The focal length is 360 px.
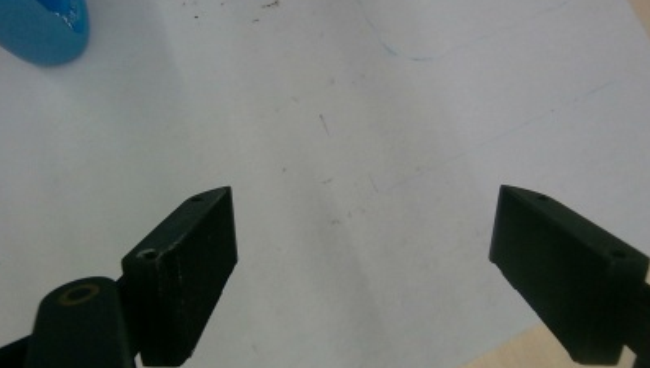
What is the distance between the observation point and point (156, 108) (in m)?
0.238

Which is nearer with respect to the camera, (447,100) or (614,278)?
(614,278)

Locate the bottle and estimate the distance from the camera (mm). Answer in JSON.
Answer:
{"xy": [41, 20], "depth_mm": 202}

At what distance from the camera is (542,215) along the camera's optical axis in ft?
0.264

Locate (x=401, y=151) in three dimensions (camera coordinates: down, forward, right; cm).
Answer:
(-2.2, 24.4, 5.3)

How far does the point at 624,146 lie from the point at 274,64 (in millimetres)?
260

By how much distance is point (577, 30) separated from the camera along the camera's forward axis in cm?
26.7

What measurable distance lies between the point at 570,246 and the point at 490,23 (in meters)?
0.245

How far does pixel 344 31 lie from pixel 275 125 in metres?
0.085

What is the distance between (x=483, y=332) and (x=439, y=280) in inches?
1.73

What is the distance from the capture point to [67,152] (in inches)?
9.06

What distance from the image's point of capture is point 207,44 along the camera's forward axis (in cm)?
24.8

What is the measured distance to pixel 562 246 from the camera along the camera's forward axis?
7.4 centimetres

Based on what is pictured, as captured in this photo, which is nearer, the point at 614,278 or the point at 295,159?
the point at 614,278

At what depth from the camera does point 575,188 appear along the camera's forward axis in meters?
0.247

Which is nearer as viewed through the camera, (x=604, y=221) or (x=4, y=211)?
(x=4, y=211)

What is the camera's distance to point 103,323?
0.057 m

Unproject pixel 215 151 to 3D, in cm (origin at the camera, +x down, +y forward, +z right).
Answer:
(-2.1, 23.6, -7.2)
